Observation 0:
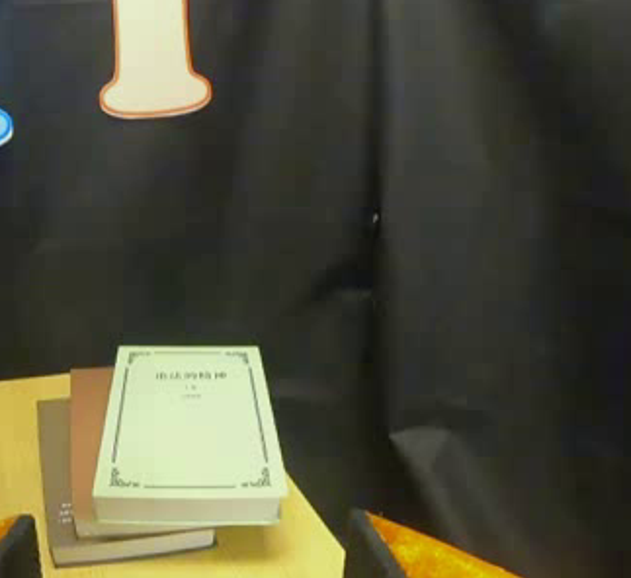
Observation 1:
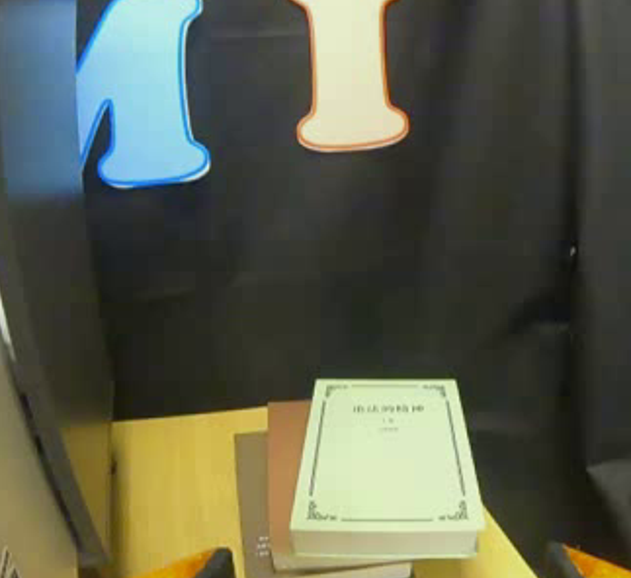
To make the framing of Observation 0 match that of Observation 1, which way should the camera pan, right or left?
Left.
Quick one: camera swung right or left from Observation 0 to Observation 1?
Left.
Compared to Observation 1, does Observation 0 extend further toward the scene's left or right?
Right.
